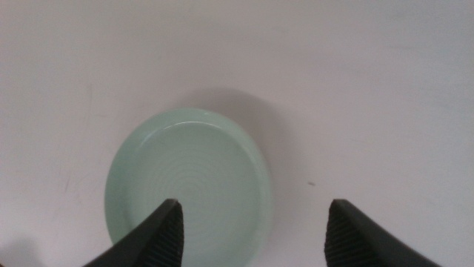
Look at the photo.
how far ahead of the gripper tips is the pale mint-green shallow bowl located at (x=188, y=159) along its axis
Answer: 23.9 cm
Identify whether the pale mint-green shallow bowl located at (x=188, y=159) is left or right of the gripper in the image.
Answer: Left
